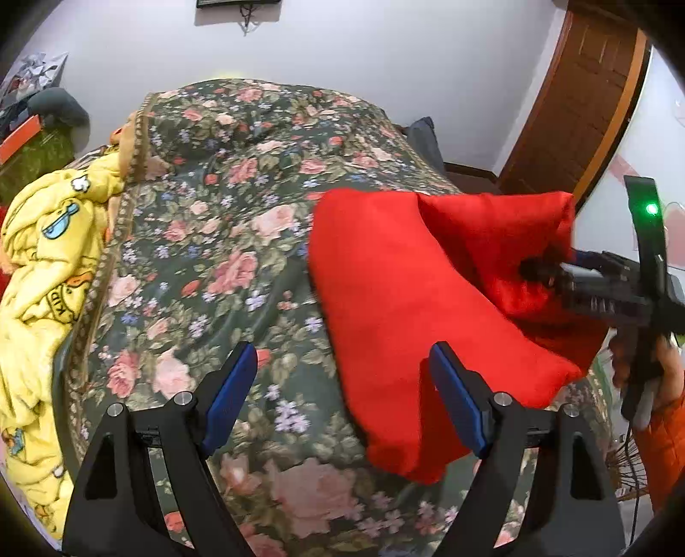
Q: So how far away from us is the surface at (324, 499) in this picture? Give it in centimetres. Leave out the unit.
A: 11.8
Q: Is the surface at (346, 373) set back farther from the camera than the surface at (344, 166)? Reply YES or NO.
A: NO
Q: Would you say the surface at (237, 478) or the surface at (226, 178) is farther from the camera?
A: surface at (226, 178)
Q: The surface at (226, 178) to the surface at (324, 499), how far? Give it in centimetres. Leave out the unit.
A: 49.0
Q: Distance of the surface at (462, 373) from the lens? Give it in centimetres. Leave out the unit.
A: 8.4
Q: At what distance from the camera does the surface at (345, 84) appear? Give it in centimetres. Leave out the unit.
A: 114.3
